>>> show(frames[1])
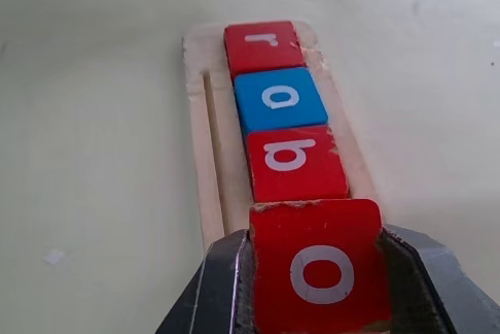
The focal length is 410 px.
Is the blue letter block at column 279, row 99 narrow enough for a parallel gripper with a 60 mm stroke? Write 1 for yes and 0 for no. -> 1
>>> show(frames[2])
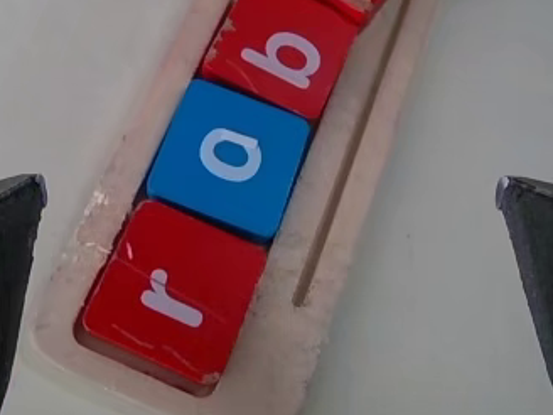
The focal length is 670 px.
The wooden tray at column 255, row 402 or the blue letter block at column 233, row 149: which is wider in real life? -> The wooden tray
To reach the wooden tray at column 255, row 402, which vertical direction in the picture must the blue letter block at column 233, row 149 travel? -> Down
